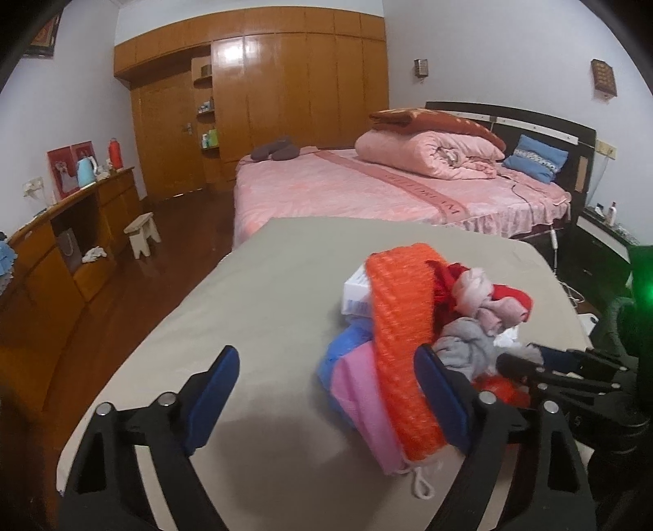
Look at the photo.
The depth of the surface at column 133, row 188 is 168 centimeters.
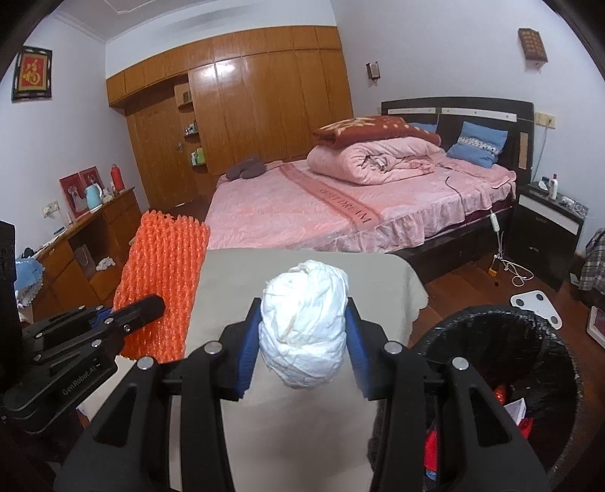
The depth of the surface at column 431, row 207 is 90 centimeters.
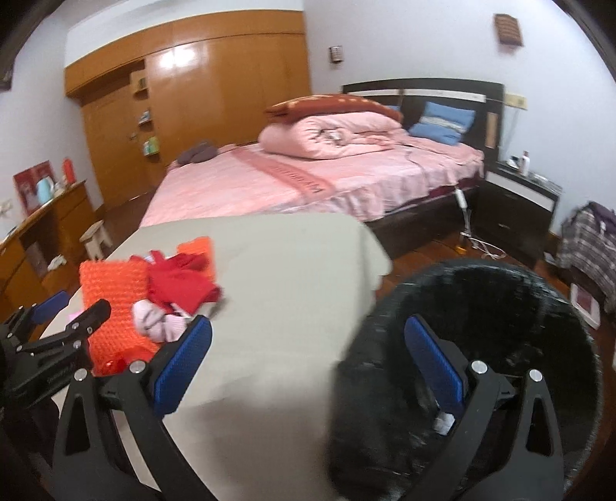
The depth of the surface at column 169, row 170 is 162 centimeters.
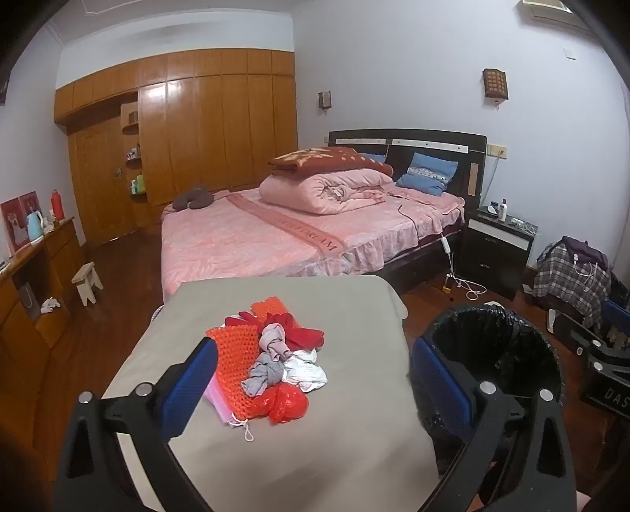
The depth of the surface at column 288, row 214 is 134 centimeters.
